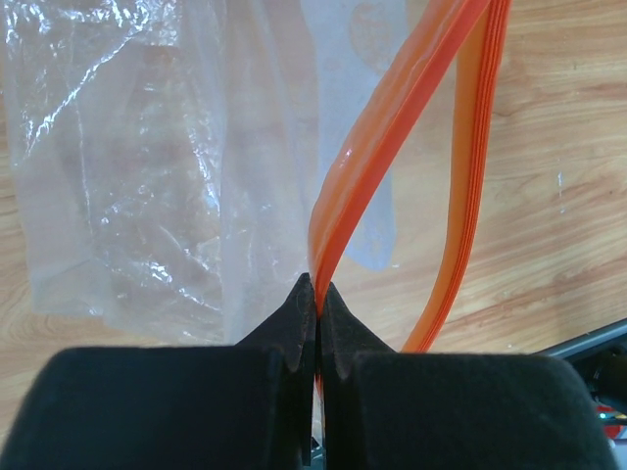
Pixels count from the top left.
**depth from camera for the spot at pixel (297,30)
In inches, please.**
The depth is 11.0 inches.

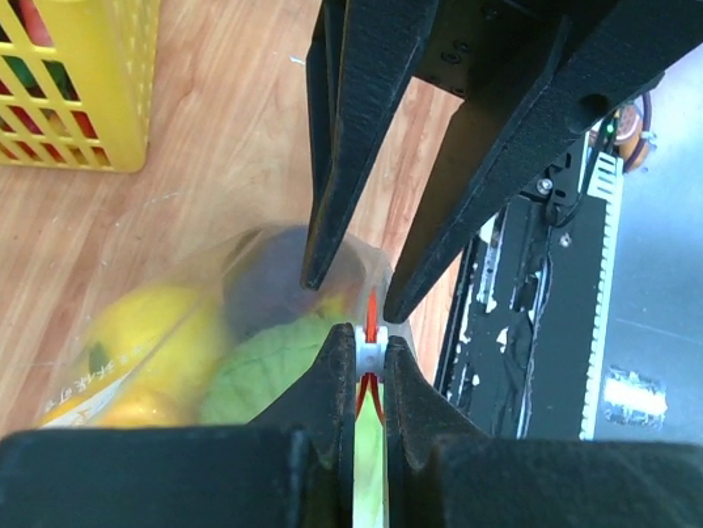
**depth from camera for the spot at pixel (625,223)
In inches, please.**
The depth is 18.2 inches.

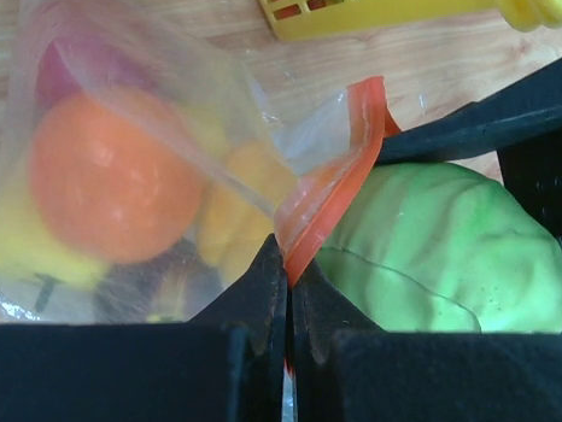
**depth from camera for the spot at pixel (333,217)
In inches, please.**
The depth is 4.9 inches.

